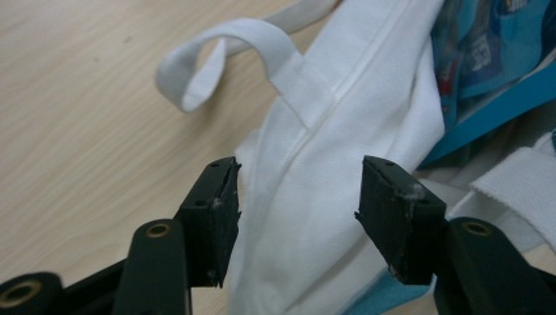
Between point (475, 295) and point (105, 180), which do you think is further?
point (105, 180)

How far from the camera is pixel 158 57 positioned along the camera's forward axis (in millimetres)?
255

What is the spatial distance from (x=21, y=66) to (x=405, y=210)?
1.104 ft

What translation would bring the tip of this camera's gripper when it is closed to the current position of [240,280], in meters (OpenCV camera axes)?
(-0.034, 0.073, 0.073)

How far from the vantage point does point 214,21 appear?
0.267m

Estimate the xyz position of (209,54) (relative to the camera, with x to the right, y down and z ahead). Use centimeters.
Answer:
(-6.1, -9.1, 25.0)

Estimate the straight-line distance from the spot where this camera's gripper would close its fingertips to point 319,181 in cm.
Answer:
7.6

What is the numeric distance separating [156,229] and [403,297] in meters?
0.167

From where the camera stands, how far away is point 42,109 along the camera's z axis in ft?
0.786

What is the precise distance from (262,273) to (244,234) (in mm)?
28

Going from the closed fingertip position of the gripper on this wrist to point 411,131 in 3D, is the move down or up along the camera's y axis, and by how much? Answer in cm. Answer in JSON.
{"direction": "up", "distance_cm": 2.4}

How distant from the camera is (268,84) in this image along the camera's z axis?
0.785 feet

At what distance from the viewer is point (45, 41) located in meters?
0.265

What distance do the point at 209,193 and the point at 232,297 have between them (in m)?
0.132

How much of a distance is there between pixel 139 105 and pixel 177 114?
0.034 meters

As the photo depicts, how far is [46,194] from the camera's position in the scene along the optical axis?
0.214 m

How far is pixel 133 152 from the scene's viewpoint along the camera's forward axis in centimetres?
22.2

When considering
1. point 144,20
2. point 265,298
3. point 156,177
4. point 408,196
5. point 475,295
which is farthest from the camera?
point 144,20

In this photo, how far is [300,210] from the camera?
18.3cm

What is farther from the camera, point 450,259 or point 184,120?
point 184,120

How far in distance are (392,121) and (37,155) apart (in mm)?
274

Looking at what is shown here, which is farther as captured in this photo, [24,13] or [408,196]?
[24,13]

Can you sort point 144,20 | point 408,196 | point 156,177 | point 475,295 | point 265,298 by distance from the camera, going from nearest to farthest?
point 475,295 < point 408,196 < point 265,298 < point 156,177 < point 144,20

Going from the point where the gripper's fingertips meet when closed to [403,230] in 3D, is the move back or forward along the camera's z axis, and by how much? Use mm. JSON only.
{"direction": "back", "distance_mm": 40}

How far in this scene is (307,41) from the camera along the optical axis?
0.254m

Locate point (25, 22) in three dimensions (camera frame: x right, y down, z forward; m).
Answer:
(-0.243, -0.130, 0.273)

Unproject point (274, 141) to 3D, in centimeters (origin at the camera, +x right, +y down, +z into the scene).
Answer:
(-0.2, -1.2, 20.3)
